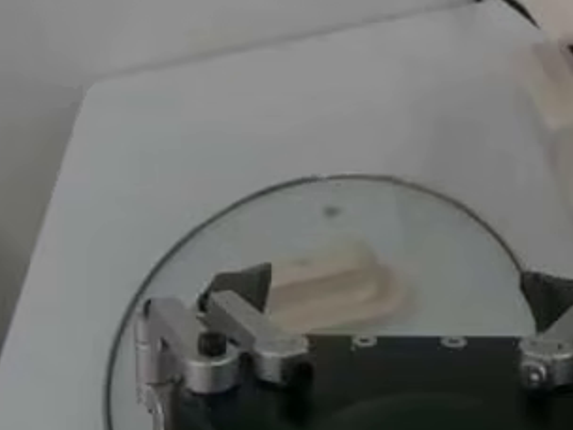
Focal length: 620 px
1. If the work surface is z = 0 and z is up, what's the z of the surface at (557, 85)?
0.125 m.
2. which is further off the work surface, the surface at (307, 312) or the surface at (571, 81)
The surface at (571, 81).
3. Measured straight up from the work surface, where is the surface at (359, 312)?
0.028 m.
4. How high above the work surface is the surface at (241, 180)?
0.000 m.
